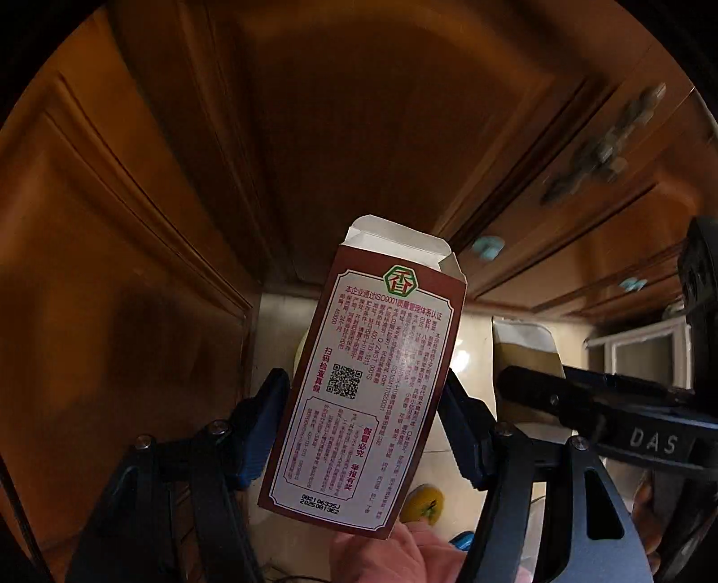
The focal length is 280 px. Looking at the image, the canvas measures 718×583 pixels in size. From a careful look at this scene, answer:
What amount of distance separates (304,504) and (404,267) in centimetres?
8.9

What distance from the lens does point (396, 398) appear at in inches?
3.28

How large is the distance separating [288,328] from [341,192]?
418mm

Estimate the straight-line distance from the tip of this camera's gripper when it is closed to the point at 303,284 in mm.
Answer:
439

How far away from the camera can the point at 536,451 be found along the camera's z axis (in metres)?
0.059

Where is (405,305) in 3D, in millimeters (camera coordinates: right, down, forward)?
(16, 0, 91)

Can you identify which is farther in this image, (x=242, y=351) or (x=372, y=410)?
(x=242, y=351)

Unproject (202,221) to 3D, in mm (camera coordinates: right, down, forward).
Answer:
(-176, -94, 270)

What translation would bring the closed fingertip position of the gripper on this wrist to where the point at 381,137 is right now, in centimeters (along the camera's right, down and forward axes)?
(1.8, -15.3, 4.0)

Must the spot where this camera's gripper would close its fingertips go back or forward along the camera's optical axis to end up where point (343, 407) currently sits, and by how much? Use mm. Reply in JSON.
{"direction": "back", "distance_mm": 48}

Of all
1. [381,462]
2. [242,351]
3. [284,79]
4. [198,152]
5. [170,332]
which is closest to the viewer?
[381,462]

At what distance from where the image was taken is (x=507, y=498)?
0.148 feet

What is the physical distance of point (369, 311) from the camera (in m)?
0.090

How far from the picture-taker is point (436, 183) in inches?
8.38

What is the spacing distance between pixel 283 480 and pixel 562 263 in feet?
1.449

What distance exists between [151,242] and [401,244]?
21.0 centimetres

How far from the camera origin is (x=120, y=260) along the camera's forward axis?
147 mm

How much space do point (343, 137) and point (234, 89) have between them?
0.087 m

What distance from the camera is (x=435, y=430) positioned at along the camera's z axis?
0.621 meters

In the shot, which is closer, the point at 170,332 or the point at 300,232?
the point at 170,332

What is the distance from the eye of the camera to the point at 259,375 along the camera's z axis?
1.887 feet

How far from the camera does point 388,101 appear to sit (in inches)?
5.40

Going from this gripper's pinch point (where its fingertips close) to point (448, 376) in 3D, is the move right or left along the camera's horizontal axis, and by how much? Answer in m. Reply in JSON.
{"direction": "right", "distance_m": 0.033}

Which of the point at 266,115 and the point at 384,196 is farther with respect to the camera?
the point at 384,196

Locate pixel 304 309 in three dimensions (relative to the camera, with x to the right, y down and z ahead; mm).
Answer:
(-119, 12, 618)

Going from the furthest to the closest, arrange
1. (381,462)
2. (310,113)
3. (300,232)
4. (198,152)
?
(300,232), (198,152), (310,113), (381,462)

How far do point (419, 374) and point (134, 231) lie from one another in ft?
0.719
